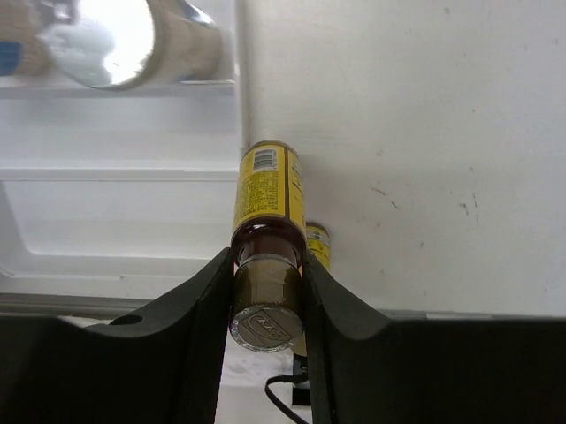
> Distance of pixel 447,124 from the lens? Reply in plain English.
It's roughly 31.1 cm from the lens.
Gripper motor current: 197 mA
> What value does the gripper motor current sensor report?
197 mA
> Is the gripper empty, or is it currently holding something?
The gripper is holding something between its fingers.
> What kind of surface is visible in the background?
A white, slightly marked surface
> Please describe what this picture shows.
A dark gripper holds a brown bottle with a yellow label, with another yellow item partly hidden behind it and a white tray-like structure to the left.
> From the camera, how far is the tiny yellow bottle at 266,189? Reply in plain English.
About 17.9 cm from the camera.
> Judge whether pixel 264,56 lies more than 40 cm away from the camera. Reply YES or NO.
NO.
